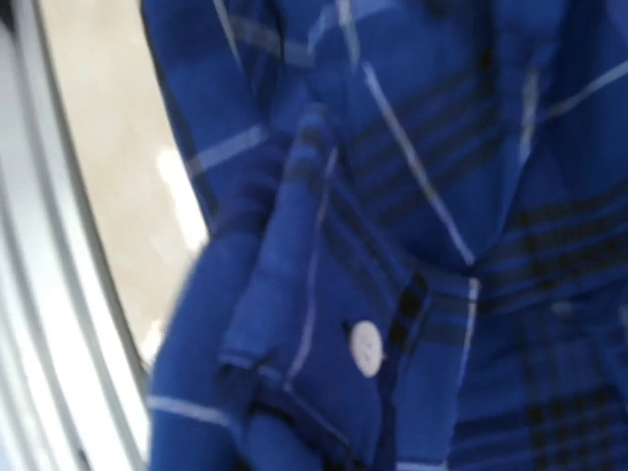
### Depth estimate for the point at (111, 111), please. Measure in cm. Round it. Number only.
23

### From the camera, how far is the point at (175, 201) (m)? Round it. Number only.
0.22

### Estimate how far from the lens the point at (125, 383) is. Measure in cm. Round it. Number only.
22

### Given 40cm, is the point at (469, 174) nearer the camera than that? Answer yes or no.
yes

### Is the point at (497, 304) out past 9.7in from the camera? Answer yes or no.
no

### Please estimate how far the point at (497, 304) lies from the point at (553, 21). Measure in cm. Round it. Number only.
10

